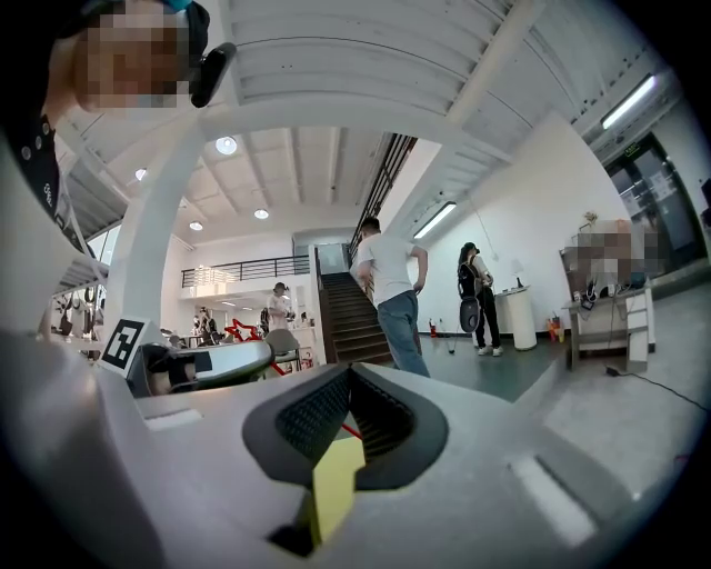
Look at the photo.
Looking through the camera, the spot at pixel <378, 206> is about 3.56 meters away.
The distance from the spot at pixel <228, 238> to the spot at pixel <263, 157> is 3.69 meters.
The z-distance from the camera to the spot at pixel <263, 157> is 4.37 meters.
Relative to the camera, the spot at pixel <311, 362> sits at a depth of 2.22 meters.
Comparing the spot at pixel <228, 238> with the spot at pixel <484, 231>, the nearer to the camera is the spot at pixel <484, 231>.
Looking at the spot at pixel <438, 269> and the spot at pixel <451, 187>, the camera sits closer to the spot at pixel <451, 187>.
